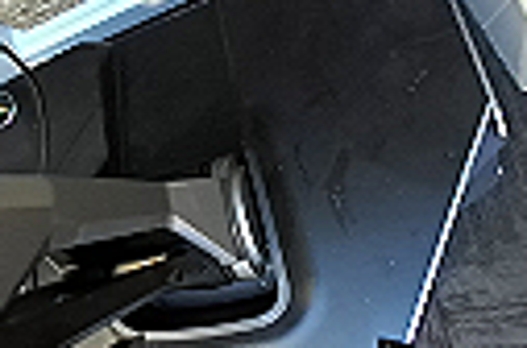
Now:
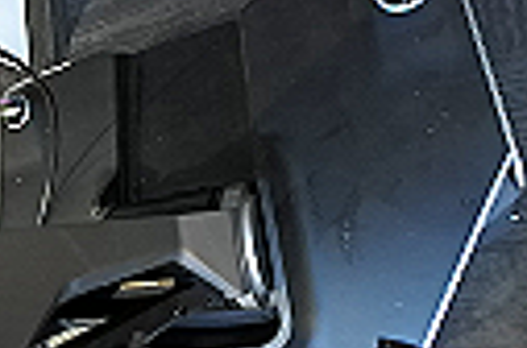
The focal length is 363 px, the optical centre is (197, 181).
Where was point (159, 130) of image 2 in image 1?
[146, 115]
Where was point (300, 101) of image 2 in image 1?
[282, 72]
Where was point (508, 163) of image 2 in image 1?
[488, 113]
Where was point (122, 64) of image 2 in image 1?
[104, 54]
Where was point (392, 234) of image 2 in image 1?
[381, 193]
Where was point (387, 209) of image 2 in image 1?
[375, 169]
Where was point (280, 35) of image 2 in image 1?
[257, 9]
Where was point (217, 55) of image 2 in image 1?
[198, 36]
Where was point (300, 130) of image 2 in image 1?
[284, 100]
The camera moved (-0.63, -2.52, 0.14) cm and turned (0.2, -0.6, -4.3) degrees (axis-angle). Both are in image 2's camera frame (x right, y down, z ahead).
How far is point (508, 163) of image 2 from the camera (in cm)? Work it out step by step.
Match in image 1: (488, 113)
Lens distortion: small
Without the rotation = (488, 113) rotated by (-0.2, 0.6, 4.3) degrees = (498, 136)
Disparity in y = 136 − 163 = -27 px
Pixels from centre = 136 − 181 = -45 px
Depth = (focal length × move down − pixels from centre × move ahead) / disparity = (363 × (-2.52) − (-45) × 0.14) / (-27) = (-914.76 − (-6.3)) / (-27) = -908.46 / (-27) = 33.6 cm
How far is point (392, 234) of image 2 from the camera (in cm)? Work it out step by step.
Match in image 1: (381, 193)
Lens distortion: small
Without the rotation = (381, 193) rotated by (-0.2, 0.6, 4.3) degrees = (384, 208)
Disparity in y = 208 − 234 = -26 px
Pixels from centre = 208 − 181 = 27 px
Depth = (focal length × move down − pixels from centre × move ahead) / disparity = (363 × (-2.52) − 27 × 0.14) / (-26) = (-914.76 − 3.78) / (-26) = -918.54 / (-26) = 35.3 cm
